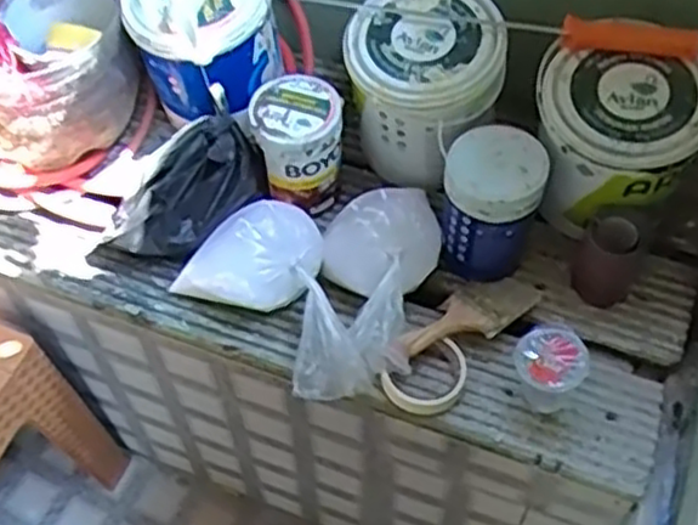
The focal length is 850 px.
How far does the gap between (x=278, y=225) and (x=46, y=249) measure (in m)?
0.336

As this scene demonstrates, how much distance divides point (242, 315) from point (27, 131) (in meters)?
0.341

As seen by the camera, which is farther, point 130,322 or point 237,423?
point 237,423

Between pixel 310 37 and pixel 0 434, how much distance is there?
662 mm

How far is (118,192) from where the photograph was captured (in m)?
1.168

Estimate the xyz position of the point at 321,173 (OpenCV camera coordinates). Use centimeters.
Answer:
(-3.4, -10.8, 102.8)

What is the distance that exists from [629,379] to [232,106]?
1.902 feet

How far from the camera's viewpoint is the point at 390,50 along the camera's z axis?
965 mm

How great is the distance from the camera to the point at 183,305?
1024 millimetres

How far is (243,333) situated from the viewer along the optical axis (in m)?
1.014

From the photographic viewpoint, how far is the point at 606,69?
92.9 cm

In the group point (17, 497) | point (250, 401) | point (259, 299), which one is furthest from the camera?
point (17, 497)

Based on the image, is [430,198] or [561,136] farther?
[430,198]

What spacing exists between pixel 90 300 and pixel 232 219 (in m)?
0.218

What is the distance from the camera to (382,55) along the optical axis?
961 millimetres

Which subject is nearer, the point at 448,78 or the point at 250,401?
the point at 448,78

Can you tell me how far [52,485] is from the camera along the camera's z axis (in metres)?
1.459

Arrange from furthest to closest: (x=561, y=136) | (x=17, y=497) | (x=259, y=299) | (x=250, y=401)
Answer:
(x=17, y=497) > (x=250, y=401) > (x=259, y=299) > (x=561, y=136)

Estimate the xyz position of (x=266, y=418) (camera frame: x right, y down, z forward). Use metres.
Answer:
(-0.110, 0.208, 1.123)

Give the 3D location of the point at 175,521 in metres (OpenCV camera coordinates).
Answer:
(-0.301, 0.450, 1.449)

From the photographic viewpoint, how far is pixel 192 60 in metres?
1.008

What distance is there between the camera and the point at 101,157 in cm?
112.7

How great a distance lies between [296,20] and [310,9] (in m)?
0.022
